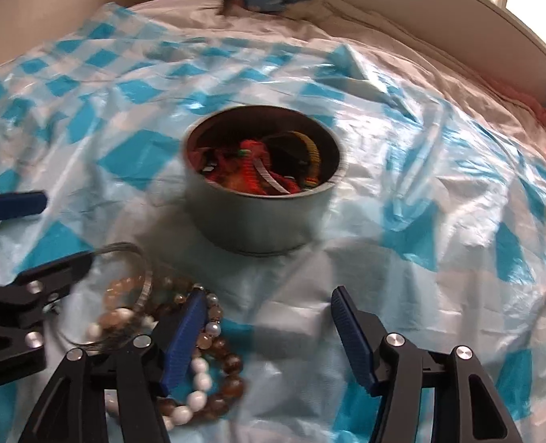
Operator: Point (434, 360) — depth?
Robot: 65 mm.
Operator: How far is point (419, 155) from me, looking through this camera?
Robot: 204 mm.
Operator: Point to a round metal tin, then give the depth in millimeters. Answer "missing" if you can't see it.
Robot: (261, 220), 121 mm
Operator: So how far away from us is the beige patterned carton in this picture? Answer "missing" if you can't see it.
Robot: missing
